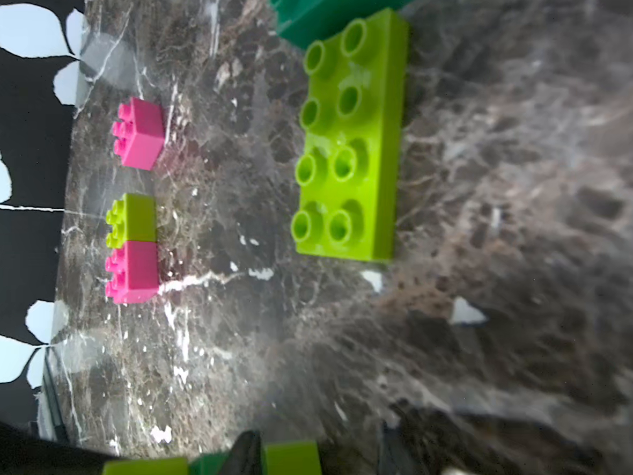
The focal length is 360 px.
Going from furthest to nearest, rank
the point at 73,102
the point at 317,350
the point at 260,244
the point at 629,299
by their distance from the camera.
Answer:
the point at 73,102 > the point at 260,244 > the point at 317,350 > the point at 629,299

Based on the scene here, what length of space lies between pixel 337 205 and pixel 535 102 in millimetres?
52

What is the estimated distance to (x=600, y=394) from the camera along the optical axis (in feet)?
0.216

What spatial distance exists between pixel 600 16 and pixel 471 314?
61 millimetres

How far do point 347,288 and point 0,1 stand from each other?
0.693m

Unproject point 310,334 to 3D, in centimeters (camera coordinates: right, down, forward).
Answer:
(-0.2, 3.1, 12.4)

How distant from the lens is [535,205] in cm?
7.6

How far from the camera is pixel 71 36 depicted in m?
0.566

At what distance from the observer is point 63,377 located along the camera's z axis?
46.4 cm

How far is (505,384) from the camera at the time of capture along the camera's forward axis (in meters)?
0.078

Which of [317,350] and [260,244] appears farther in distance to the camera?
[260,244]

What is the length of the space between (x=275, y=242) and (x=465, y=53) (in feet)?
0.287

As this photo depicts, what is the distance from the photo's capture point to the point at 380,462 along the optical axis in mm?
87

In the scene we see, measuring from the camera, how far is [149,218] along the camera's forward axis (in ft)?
0.800

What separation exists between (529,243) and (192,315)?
0.167m

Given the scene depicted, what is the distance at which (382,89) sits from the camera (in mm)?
96

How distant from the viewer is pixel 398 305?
0.099m

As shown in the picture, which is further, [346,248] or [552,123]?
[346,248]

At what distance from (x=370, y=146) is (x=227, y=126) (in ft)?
0.346

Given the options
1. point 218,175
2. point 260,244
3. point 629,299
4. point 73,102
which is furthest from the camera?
point 73,102

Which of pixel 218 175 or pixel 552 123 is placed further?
pixel 218 175

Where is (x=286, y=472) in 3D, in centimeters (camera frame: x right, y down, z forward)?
(-0.9, 6.3, 10.4)

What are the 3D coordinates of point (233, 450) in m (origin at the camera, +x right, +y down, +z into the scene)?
(-0.019, 0.046, 0.083)
